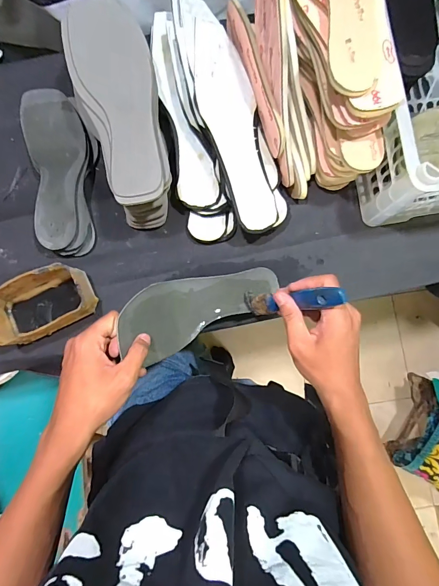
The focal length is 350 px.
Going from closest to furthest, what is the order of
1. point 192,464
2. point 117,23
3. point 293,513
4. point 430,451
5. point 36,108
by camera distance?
point 293,513
point 192,464
point 117,23
point 36,108
point 430,451

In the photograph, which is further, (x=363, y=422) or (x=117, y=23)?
(x=117, y=23)

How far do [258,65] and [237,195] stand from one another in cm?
16.2

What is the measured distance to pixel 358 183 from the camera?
20.30 inches

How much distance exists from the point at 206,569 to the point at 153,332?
248 mm

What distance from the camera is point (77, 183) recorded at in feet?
1.606

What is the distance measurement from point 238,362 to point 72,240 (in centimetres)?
97.4

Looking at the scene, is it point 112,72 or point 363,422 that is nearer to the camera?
point 363,422

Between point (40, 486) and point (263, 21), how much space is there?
0.542m

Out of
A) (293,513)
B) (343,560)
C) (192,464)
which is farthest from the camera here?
(192,464)

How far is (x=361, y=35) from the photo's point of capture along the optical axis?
356 millimetres

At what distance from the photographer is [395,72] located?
0.366 m

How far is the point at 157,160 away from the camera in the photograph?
0.403 meters

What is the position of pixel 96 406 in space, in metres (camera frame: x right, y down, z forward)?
(-0.118, 0.108, 0.331)

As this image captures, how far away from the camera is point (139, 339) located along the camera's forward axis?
1.253 feet

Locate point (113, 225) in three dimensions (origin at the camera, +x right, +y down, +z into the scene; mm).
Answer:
(-156, -99, 511)

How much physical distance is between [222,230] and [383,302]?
1052 mm

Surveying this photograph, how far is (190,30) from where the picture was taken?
17.56 inches

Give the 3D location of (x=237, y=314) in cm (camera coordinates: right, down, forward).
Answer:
(2.4, 2.9, 46.3)

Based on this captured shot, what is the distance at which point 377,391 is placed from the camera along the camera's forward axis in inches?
51.44

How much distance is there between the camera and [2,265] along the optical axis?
0.505 metres

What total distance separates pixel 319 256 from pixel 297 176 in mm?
118
